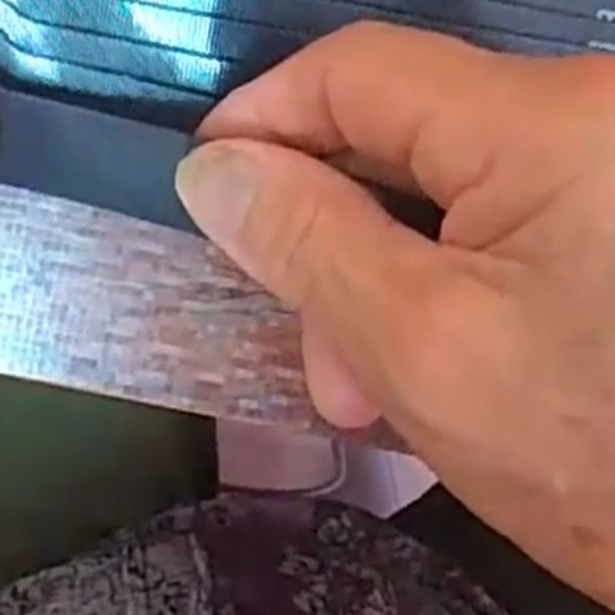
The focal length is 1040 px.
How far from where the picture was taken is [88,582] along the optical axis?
1.024ft

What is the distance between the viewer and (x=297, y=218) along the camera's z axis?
0.551 ft

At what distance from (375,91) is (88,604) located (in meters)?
0.200

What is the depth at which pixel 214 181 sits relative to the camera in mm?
179

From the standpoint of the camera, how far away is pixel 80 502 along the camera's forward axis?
13.38 inches

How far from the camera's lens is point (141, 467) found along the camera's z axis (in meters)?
0.347

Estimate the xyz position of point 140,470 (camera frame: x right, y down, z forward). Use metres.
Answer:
(-0.055, 0.053, 0.347)

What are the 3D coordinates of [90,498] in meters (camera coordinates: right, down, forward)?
(-0.070, 0.060, 0.341)

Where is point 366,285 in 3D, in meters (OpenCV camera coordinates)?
(0.009, -0.003, 0.157)

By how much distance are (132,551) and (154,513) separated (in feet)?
0.089

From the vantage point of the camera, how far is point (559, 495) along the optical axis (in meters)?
0.150

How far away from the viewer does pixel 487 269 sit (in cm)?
15.2

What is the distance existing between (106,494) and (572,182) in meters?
0.238

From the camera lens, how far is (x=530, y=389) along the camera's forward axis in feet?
0.484

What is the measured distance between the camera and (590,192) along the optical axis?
0.461ft
